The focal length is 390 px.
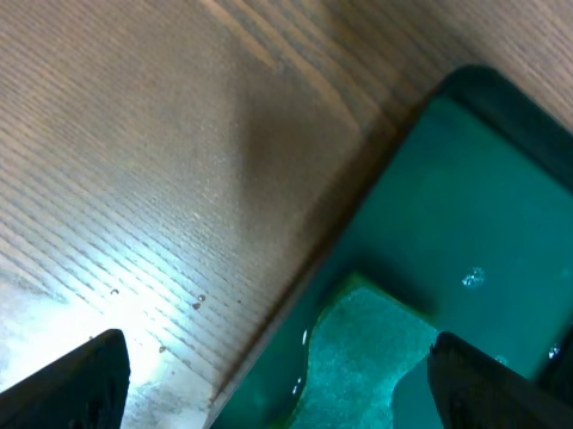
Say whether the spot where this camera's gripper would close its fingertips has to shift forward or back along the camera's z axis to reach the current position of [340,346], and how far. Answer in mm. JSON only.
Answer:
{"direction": "forward", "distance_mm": 122}

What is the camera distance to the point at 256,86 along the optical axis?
22.9cm

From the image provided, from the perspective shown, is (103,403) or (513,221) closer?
(103,403)

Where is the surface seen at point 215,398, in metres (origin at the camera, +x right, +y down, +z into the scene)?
(-0.044, 0.114, 0.237)

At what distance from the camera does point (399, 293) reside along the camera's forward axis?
24.7 cm

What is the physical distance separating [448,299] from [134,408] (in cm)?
20.7

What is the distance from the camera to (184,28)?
0.221m

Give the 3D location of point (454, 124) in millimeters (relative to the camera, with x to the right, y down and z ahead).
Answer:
(105, -57, 245)

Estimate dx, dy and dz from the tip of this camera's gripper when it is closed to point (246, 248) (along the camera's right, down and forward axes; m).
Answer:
(-0.022, -0.013, 0.138)

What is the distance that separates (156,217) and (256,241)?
0.060 metres

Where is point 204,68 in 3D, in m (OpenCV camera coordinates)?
(-0.048, -0.085, 0.224)

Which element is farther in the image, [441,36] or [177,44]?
[441,36]

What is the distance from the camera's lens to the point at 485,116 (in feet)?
0.802

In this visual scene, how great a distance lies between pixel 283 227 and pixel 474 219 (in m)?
0.124

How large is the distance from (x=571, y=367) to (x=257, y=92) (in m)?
0.262

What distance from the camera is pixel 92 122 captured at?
0.710 feet

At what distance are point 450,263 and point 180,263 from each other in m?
0.170

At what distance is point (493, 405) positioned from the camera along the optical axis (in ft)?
0.228

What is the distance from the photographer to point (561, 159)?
24.5 cm

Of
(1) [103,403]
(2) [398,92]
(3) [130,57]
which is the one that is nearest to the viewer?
(1) [103,403]

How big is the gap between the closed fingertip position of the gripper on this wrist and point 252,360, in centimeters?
15.0

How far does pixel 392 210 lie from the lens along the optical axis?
0.798ft

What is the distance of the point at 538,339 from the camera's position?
0.263m

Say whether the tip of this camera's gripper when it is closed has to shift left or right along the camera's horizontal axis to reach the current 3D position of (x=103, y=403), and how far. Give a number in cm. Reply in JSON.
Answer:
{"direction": "left", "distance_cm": 3.7}

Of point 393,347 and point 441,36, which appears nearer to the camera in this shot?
point 393,347

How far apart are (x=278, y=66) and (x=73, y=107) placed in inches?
4.71

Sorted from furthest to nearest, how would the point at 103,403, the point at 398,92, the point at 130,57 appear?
the point at 398,92 > the point at 130,57 > the point at 103,403
